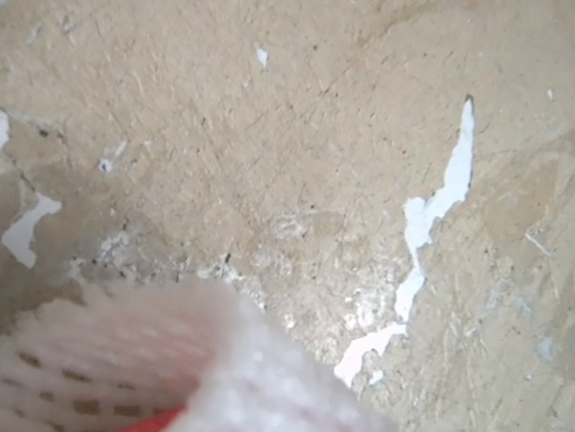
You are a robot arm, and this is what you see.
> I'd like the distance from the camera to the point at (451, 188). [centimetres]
15.1 cm
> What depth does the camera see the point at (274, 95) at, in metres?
0.129 m
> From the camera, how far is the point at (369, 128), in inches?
5.6 in
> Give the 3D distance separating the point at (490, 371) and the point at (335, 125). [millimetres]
89 mm
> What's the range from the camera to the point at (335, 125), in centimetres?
13.6 cm
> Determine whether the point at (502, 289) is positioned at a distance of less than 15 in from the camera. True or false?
True
